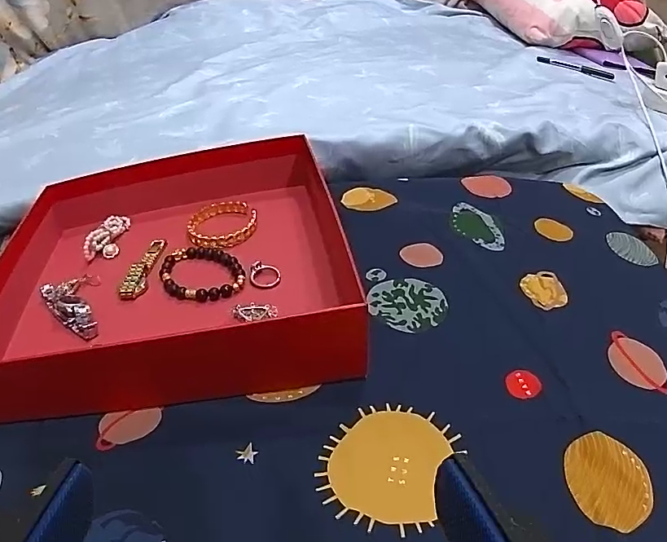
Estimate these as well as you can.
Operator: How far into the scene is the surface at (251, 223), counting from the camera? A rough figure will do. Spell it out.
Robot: Thirty-nine centimetres
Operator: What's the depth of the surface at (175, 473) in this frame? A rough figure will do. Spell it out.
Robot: Twenty-two centimetres
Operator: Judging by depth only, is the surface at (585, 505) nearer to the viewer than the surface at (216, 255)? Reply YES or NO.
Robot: YES
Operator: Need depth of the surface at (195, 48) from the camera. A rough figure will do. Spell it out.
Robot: Eighty-seven centimetres
